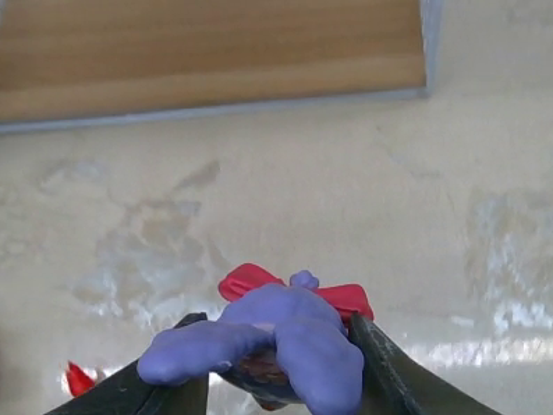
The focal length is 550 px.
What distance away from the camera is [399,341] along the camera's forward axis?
27.8 centimetres

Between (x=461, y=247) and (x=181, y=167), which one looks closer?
(x=461, y=247)

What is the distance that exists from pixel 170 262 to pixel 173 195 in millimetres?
43

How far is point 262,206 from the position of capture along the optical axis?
0.322 meters

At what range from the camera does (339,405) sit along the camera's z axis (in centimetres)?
8.7

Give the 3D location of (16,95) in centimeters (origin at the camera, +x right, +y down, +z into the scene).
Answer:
(-17.2, -7.3, 37.0)

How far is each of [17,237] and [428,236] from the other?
24.9cm

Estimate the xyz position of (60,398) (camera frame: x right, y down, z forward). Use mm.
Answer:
(-120, 106, 296)

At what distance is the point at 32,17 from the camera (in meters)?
0.397

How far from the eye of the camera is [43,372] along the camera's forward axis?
304 mm

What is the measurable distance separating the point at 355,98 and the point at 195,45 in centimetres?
10.9

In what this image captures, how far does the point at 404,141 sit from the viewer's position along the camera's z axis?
324 mm

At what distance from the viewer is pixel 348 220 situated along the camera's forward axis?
30.9 centimetres

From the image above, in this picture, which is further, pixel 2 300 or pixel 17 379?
pixel 2 300

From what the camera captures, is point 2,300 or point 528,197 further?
point 2,300

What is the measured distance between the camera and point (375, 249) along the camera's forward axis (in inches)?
11.80

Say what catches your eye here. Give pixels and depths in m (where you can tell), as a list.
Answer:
- purple long-eared plastic bunny (294, 337): 0.108 m
- white wire shelf (204, 17)

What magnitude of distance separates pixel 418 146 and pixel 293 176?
74mm
